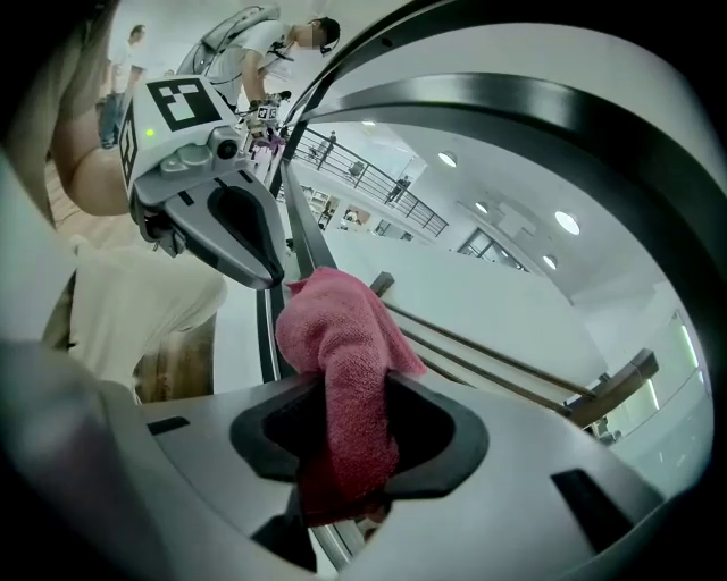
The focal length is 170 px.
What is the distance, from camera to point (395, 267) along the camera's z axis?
2.11 metres

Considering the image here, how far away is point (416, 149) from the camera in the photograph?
15.077ft

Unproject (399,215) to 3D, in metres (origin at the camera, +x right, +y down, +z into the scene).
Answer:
(1.591, -2.863, 6.404)

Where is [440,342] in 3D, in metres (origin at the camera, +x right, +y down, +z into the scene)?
(0.774, 0.518, 1.515)

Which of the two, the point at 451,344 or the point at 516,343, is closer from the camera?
the point at 516,343

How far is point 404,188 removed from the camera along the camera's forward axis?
5.72 metres

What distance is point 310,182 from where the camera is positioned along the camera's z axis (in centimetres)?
438.0

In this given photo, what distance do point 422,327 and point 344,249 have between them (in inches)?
78.57

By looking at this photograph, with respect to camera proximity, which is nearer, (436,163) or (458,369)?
(458,369)

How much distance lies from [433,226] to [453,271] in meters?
7.46

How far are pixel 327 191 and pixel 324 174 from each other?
53.9cm

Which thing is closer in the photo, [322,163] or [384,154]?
[322,163]

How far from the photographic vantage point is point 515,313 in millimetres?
1069

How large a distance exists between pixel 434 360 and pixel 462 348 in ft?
1.01

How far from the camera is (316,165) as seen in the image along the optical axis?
4.50 m

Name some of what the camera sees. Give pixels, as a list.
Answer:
- rail [268, 329]
- cloth [342, 397]

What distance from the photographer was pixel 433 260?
172.8 centimetres

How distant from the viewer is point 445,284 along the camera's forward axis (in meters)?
1.58
